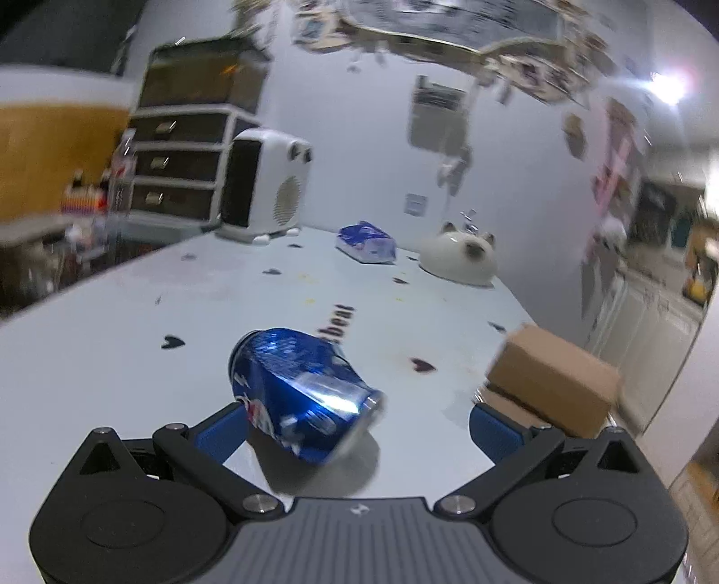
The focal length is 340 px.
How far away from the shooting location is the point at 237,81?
60.5 cm

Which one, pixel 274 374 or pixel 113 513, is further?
pixel 274 374

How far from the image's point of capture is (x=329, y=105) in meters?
0.761

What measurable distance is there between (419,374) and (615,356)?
7.918 ft

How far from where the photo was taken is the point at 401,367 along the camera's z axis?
1.115ft

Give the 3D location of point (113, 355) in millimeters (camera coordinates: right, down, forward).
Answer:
(-221, 24, 243)

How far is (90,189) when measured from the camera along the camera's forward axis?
2.171 ft

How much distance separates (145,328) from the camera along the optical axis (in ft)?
0.967

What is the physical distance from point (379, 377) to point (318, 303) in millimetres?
166

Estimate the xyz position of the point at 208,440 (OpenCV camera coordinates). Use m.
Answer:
(-0.051, 0.038, 0.102)

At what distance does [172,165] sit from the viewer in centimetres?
64.6

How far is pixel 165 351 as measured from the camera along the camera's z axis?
27.0 centimetres

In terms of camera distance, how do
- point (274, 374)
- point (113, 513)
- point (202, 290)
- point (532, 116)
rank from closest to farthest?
point (113, 513) → point (274, 374) → point (202, 290) → point (532, 116)

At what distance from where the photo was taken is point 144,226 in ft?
2.102

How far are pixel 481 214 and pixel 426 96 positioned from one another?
1.146 ft

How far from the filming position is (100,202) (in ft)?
2.156

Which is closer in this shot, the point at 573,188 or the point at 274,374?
the point at 274,374

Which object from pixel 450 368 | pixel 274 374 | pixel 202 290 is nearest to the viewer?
pixel 274 374

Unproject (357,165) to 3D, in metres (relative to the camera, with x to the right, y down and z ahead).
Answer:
(-0.005, -0.437, 0.823)

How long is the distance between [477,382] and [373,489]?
0.196m

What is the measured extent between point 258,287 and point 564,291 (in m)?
0.866

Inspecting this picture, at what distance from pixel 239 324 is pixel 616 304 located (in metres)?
2.681

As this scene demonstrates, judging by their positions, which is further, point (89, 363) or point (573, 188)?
point (573, 188)
